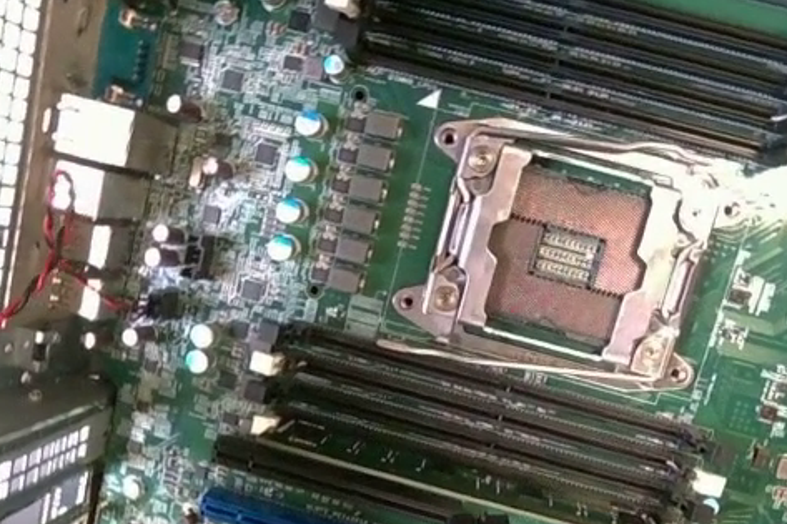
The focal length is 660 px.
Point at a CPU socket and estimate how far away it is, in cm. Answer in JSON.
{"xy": [573, 240], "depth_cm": 21.3}
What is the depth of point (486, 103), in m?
0.21
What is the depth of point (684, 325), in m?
0.21
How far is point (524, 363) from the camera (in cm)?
21.8
